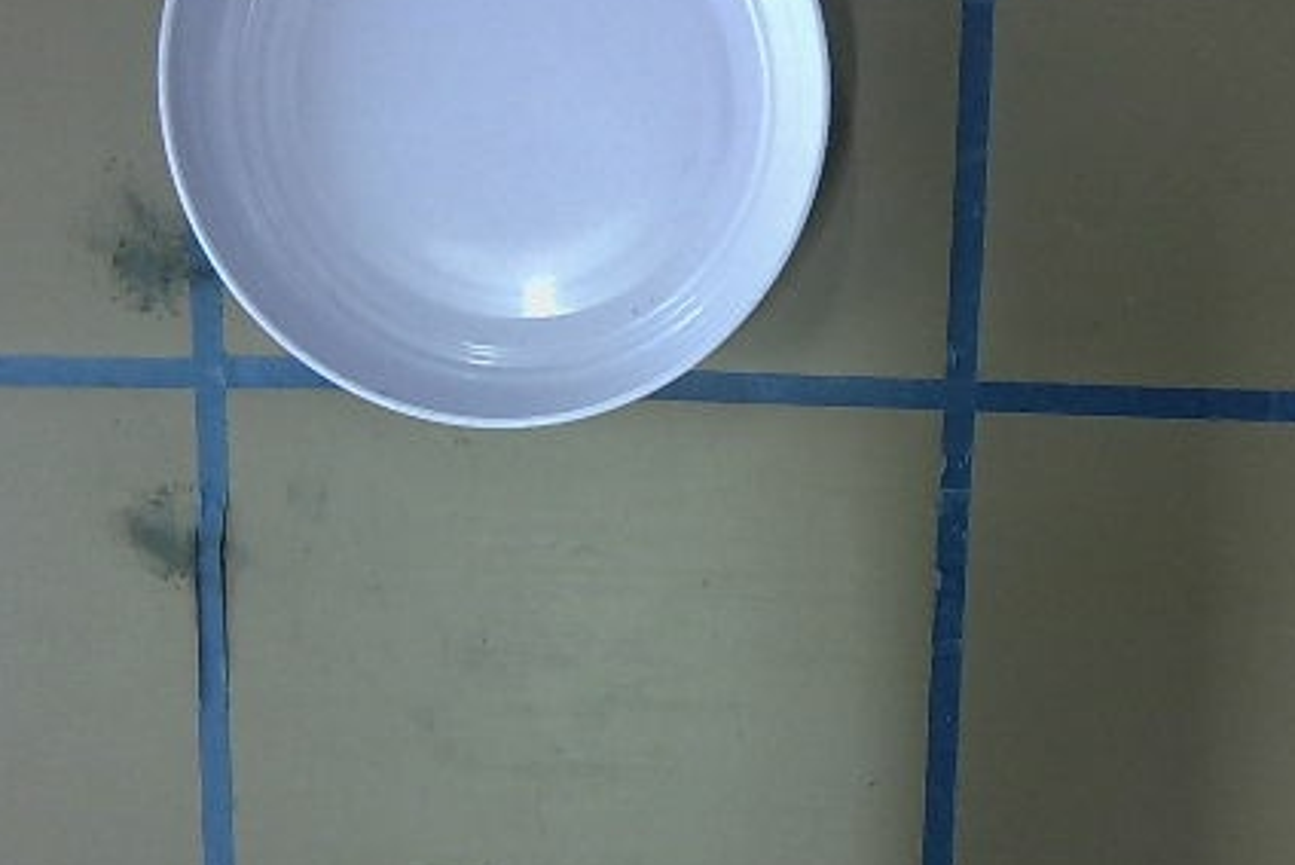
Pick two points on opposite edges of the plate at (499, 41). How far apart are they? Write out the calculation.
Real size: about 19.6 cm
Edges: (160, 80), (826, 80)
Size in the image = 826 - 160 = 666 px
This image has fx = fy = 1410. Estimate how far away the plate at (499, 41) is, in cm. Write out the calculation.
Depth = focal length * real size / size in the image = 1410 * 19.6 / 666 = 41.5 cm
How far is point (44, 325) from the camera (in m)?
0.45
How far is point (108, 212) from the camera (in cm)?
44.7
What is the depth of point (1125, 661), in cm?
45.3
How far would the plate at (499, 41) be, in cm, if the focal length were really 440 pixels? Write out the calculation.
Depth = focal length * real size / size in the image = 440 * 19.6 / 666 = 12.9 cm
